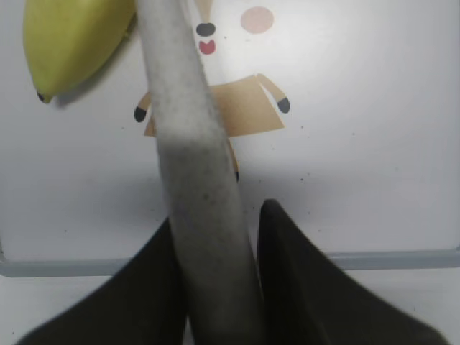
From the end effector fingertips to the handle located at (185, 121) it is 2 in.
